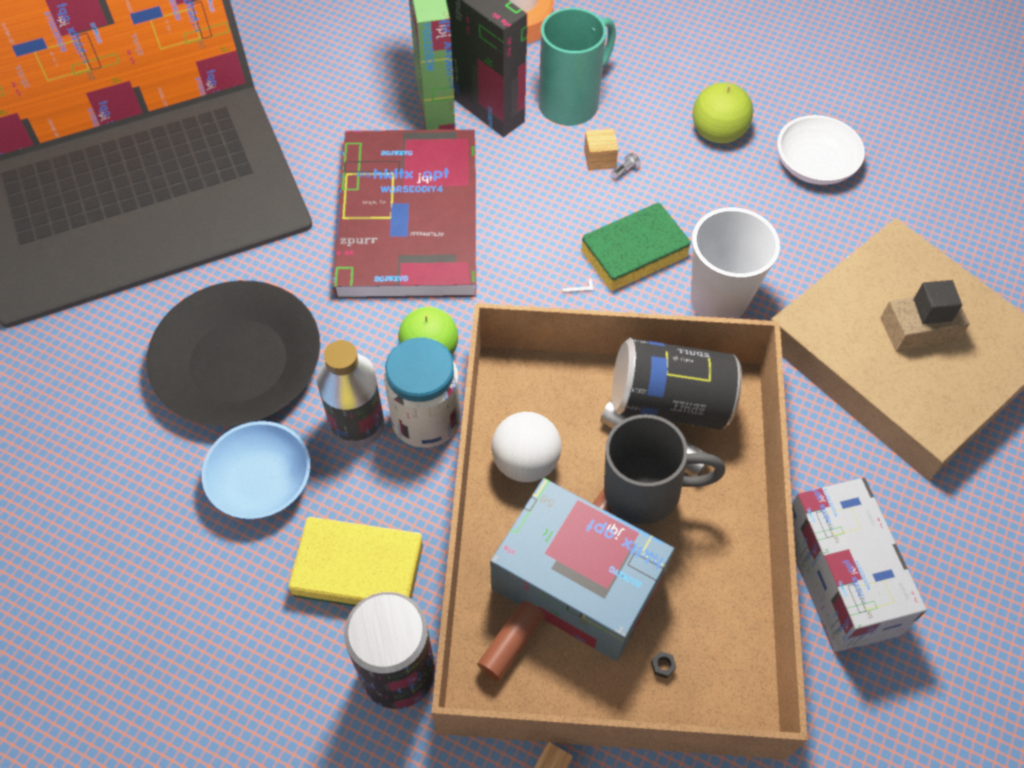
Tell me the distance between the camera and the box at (911, 383). Give it in centimetres. Number only.
106.7
Work out how far the spot at pixel (54, 162) is from the camera's viewpoint. Give it in centimetres. Number only.
124.2
I want to know how far the spot at pixel (995, 36) is from the camera. Give it in centimetres. Number only.
137.6
Please tell me the depth of the mug at (650, 462) as seen from the camera. Give it in centimetres. Number only.
103.1
Please report the distance between the lens and the laptop at (129, 150). Give it in centimetres. Number only.
125.2
Find the depth of the spot at pixel (7, 414). Give it in centimetres. Number only.
109.0
How far apart, point to point, are the box at (911, 383) and the mug at (650, 462)? Give it in centimetres. Number only.
27.4
